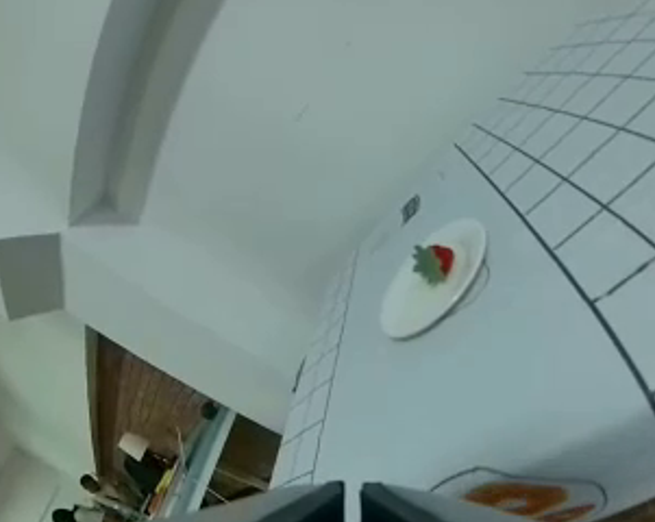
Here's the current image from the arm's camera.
how much deeper in the frame is the point at (103, 172) than the small red-and-green morsel near (434, 266)
Answer in cm.
54.9
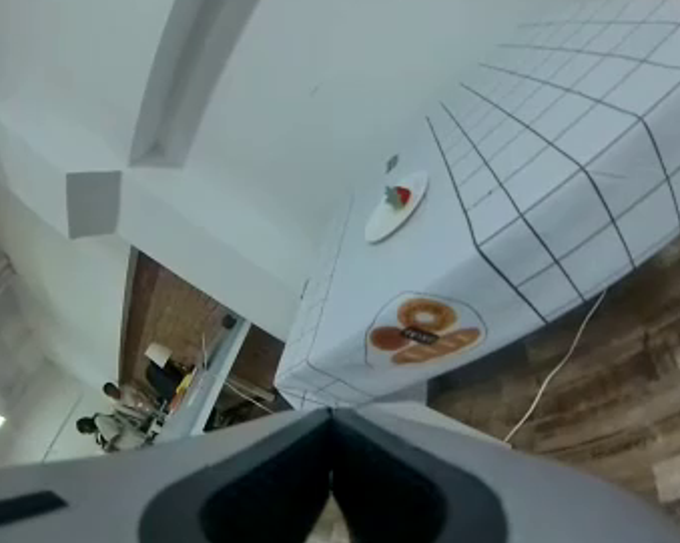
how much deeper in the frame is the point at (213, 179) than the plate near (392, 207)
Answer in cm.
55.6
